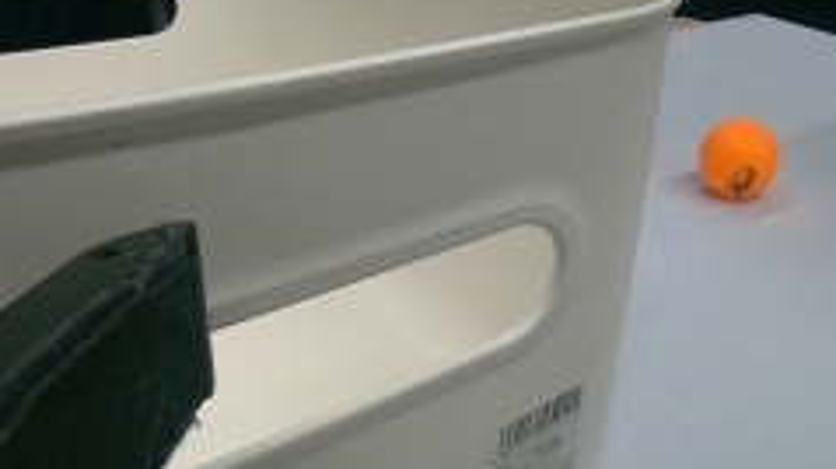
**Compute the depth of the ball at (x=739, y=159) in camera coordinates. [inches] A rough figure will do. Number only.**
15

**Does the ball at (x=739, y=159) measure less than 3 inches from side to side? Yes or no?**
Yes

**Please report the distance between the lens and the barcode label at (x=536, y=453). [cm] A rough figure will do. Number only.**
19

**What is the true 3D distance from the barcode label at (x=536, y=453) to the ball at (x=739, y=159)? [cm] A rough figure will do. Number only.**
24

